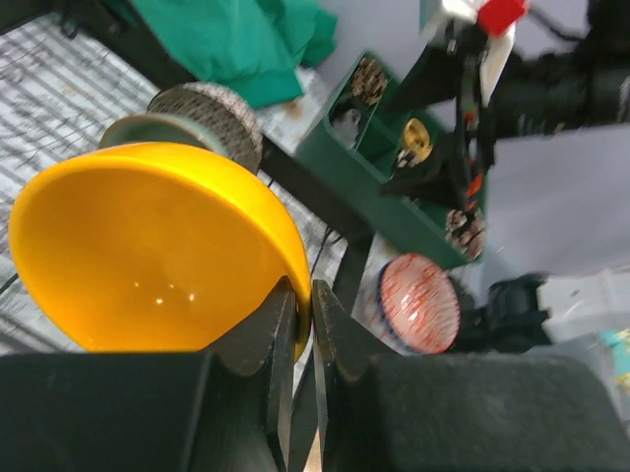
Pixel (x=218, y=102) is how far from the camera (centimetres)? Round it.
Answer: ~32 centimetres
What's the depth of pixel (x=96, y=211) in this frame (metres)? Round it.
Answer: ~0.15 metres
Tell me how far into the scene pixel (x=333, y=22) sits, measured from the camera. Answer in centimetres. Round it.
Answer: ~58 centimetres
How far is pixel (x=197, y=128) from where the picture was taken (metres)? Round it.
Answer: ~0.30 metres
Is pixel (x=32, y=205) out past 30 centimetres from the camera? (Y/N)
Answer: N
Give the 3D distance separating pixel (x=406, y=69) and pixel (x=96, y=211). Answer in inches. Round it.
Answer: ~23 inches
